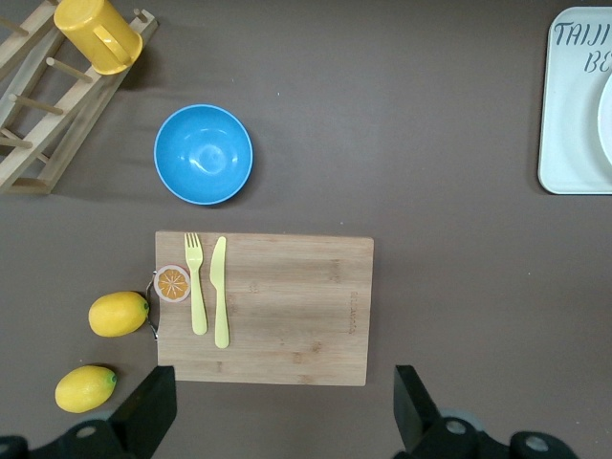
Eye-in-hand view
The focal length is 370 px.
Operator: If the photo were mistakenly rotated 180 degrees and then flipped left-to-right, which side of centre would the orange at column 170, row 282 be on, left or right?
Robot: left
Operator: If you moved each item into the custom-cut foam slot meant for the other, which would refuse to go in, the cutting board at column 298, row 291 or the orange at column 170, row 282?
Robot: the cutting board
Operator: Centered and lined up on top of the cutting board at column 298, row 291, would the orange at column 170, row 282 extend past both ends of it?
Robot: no
